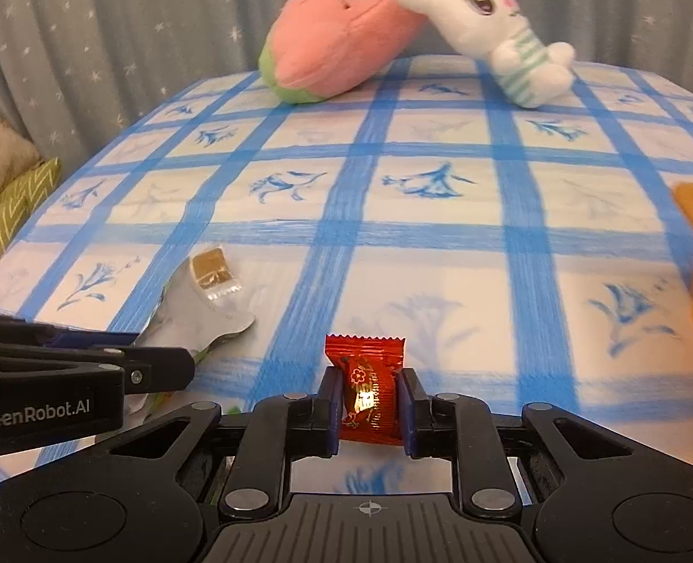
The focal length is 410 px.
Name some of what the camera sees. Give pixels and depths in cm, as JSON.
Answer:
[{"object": "red foil candy", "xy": [368, 384], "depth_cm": 13.4}]

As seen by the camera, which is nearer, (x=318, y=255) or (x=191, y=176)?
(x=318, y=255)

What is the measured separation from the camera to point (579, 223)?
0.778 ft

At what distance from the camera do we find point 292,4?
1.271ft

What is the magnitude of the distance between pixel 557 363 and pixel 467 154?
0.636 ft

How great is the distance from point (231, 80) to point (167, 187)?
0.341 meters

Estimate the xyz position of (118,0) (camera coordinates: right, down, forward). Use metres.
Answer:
(-0.436, -0.523, 0.575)

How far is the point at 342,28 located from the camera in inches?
14.19

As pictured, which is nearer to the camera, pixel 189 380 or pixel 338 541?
pixel 338 541

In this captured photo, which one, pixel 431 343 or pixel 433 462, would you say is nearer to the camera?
pixel 433 462

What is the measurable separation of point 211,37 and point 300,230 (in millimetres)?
563

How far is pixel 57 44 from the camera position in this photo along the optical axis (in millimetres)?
667

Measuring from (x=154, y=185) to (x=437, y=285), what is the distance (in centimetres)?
27.8

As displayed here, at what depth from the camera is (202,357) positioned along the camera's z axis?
0.204 meters

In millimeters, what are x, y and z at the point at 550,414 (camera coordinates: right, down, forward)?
(43, 29, 80)

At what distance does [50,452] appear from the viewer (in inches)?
6.80

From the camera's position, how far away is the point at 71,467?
58mm

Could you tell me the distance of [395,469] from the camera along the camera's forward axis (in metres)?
0.153
